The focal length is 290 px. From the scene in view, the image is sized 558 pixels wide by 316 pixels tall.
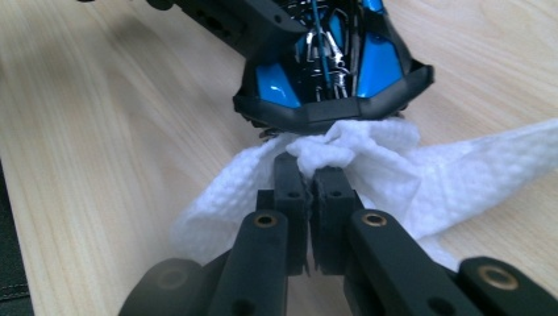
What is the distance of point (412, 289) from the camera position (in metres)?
0.04

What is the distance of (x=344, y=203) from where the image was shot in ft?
0.22

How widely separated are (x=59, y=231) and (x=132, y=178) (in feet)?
0.13

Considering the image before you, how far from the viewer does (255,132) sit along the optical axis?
135 millimetres

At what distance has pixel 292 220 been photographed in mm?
69

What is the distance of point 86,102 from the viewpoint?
0.534 feet

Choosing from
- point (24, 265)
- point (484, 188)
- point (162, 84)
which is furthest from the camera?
point (162, 84)

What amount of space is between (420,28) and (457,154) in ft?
0.30

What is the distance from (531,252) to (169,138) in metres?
0.15

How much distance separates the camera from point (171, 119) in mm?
147

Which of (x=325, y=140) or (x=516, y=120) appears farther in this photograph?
(x=516, y=120)

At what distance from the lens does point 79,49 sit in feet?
0.61

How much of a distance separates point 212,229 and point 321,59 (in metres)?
0.07

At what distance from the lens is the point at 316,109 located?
0.09 m

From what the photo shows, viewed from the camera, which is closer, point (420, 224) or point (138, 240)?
point (420, 224)

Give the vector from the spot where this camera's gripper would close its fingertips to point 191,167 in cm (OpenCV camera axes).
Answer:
(-4.9, -0.2, 1.9)

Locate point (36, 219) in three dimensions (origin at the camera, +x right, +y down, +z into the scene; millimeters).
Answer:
(-114, 29, 134)

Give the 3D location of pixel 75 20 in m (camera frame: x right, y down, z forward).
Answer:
(-0.144, -0.098, 0.202)

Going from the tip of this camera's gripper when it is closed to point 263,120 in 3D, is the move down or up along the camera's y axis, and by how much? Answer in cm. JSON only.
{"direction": "up", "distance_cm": 1.8}

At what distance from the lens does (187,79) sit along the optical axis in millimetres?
157

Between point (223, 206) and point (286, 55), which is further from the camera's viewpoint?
point (286, 55)

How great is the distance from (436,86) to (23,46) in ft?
0.86

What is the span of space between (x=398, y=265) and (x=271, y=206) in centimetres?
3.3

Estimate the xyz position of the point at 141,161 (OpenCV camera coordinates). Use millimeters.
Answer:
(-66, 2, 138)

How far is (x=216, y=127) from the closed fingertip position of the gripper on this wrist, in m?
0.05

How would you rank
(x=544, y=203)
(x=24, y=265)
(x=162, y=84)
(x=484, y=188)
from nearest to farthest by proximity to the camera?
(x=484, y=188)
(x=544, y=203)
(x=24, y=265)
(x=162, y=84)

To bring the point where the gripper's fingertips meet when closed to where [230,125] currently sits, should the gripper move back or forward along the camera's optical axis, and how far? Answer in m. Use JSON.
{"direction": "forward", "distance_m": 0.026}
